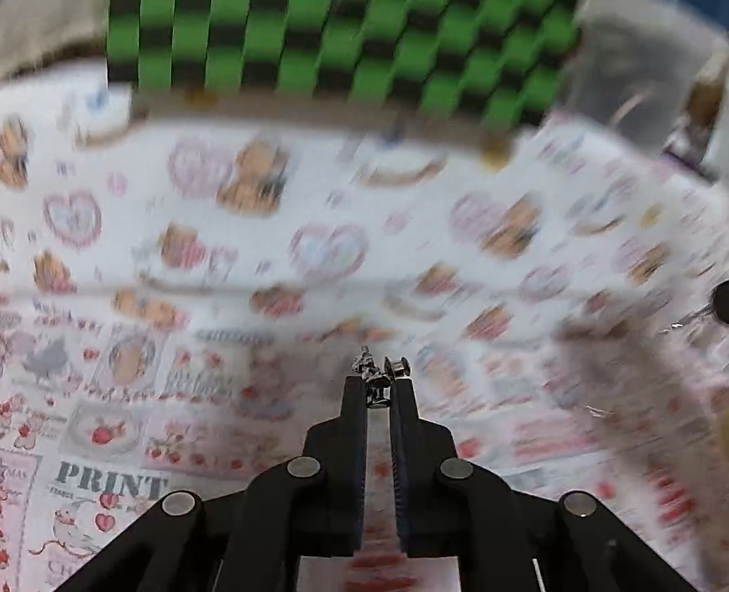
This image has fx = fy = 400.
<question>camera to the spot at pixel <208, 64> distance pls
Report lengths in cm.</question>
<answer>Approximately 11.4 cm</answer>
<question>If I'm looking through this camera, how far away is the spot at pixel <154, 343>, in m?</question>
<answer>Approximately 0.199 m</answer>
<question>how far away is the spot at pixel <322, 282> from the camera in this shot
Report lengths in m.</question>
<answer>Approximately 0.203 m</answer>
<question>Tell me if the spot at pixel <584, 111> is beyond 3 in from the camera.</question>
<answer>Yes</answer>
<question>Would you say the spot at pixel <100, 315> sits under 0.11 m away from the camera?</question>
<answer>No</answer>
